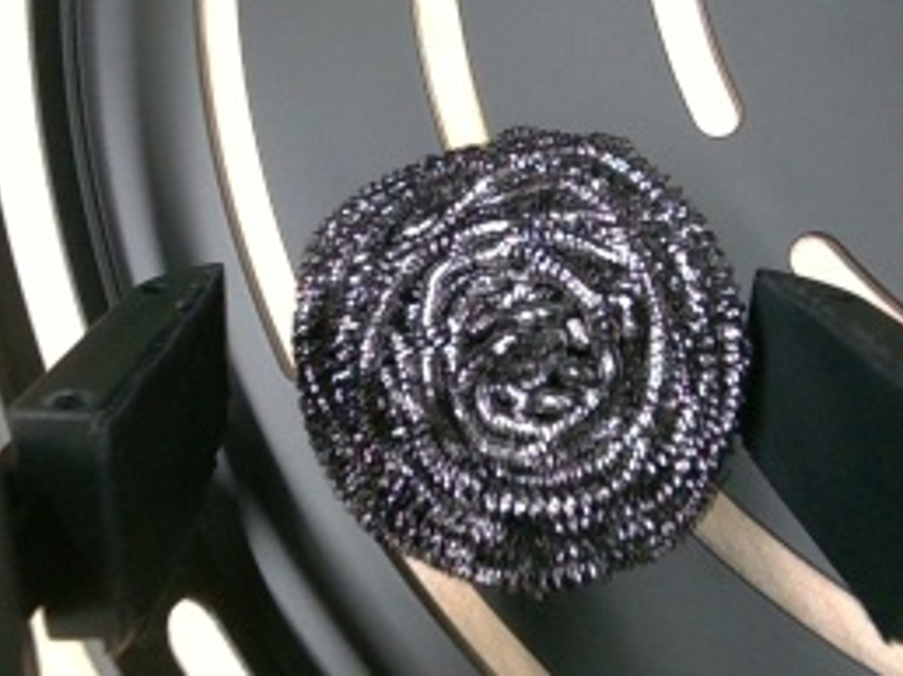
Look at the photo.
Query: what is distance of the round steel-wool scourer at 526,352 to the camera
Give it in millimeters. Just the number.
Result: 73
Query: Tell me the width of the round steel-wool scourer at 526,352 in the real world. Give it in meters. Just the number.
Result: 0.046
